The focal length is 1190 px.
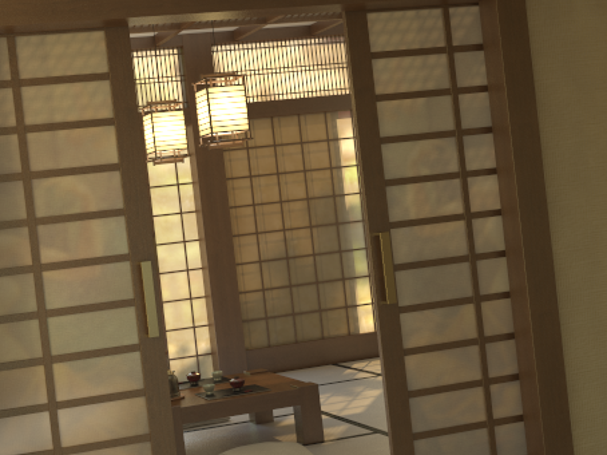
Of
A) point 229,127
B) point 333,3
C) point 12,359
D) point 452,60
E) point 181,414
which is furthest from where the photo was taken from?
point 181,414

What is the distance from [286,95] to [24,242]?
6.22 metres

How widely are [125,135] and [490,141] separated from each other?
1631 millimetres

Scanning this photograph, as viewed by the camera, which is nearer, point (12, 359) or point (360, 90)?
point (12, 359)

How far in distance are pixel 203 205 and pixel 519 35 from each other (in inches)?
210

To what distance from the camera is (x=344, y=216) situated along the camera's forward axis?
35.2ft

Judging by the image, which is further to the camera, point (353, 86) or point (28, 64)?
point (353, 86)

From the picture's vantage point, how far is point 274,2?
4.70 meters

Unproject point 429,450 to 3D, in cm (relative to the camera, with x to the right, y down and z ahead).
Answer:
(53, 95, 514)

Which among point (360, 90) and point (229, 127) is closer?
point (360, 90)

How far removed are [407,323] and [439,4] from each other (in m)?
1.37

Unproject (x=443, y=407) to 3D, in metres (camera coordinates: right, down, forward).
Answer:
(0.59, 0.77, 5.16)

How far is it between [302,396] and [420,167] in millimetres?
2419

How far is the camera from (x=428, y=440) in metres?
5.14

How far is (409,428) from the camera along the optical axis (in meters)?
5.09

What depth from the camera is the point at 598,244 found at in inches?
209

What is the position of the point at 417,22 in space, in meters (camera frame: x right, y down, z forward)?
(0.48, -0.88, 5.16)

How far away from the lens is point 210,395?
23.5 feet

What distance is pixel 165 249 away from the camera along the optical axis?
1021 cm

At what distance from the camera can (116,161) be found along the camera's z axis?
183 inches

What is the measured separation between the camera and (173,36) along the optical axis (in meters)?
9.61

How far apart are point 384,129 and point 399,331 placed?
856mm

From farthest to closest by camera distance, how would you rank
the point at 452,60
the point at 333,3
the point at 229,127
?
1. the point at 229,127
2. the point at 452,60
3. the point at 333,3
